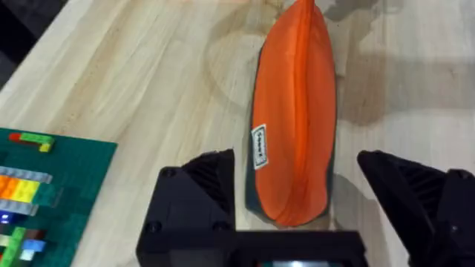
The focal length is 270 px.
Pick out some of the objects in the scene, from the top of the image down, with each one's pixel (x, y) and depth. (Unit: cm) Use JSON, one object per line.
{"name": "colorful lego brick", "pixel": [38, 139], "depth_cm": 28.1}
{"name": "orange pencil case", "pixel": [292, 141], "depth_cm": 18.9}
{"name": "colorful lego brick", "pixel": [44, 147], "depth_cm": 27.9}
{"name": "green lego baseplate", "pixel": [78, 167], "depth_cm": 28.1}
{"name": "colorful lego brick", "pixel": [19, 173], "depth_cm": 21.1}
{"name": "colorful lego brick", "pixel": [25, 190], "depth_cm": 20.4}
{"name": "colorful lego brick", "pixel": [46, 195], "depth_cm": 20.3}
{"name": "colorful lego brick", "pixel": [26, 210], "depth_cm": 20.1}
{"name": "colorful lego brick", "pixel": [30, 233], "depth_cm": 23.1}
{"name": "colorful lego brick", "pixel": [37, 245], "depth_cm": 22.5}
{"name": "colorful lego brick", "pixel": [26, 254], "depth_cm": 22.4}

